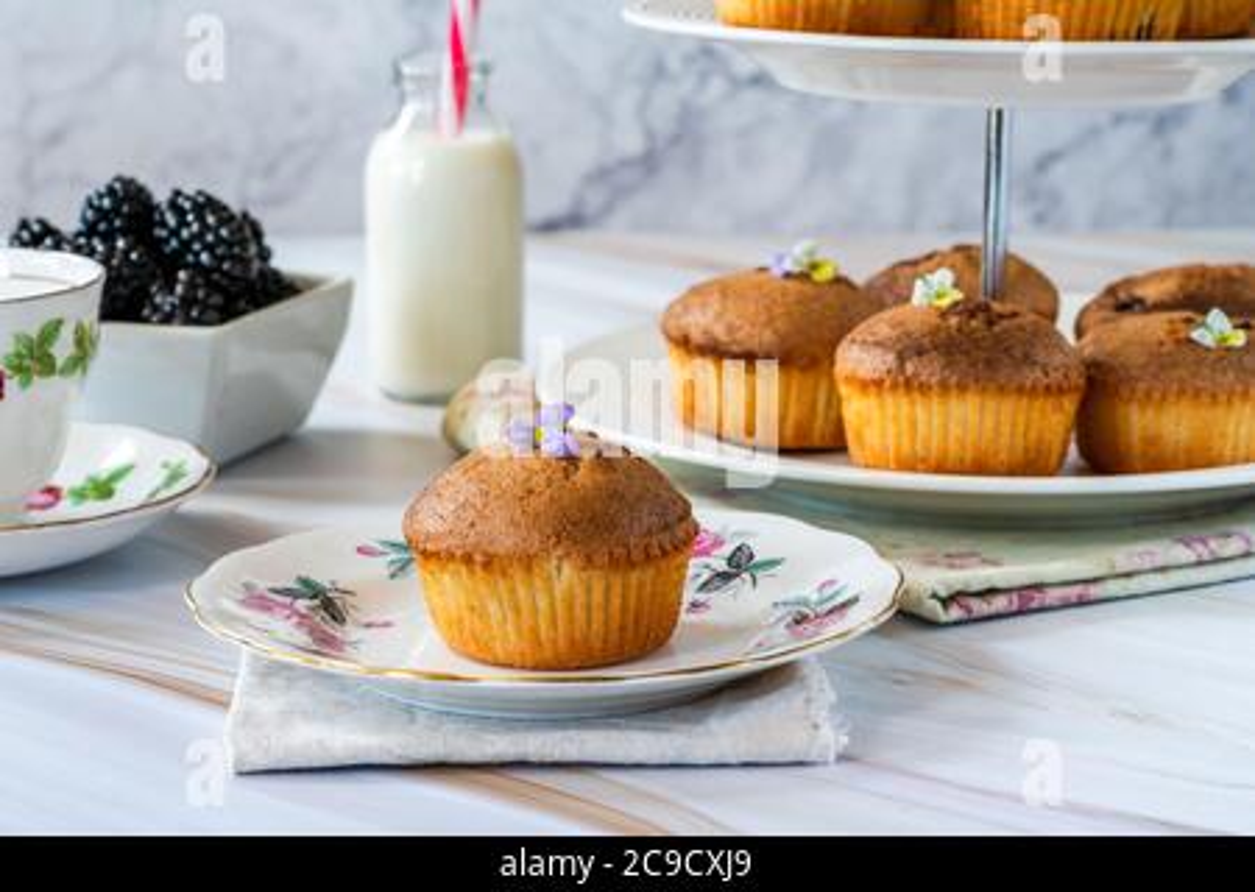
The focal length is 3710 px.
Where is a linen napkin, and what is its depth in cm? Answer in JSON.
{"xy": [416, 734], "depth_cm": 88.8}
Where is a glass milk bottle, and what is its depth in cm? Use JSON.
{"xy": [442, 241], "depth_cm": 126.2}
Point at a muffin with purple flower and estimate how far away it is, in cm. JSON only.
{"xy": [553, 550], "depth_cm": 91.1}
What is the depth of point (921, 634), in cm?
99.4
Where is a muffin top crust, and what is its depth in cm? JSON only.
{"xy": [550, 508], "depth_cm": 91.5}
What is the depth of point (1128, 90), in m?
1.064
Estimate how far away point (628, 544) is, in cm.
91.4
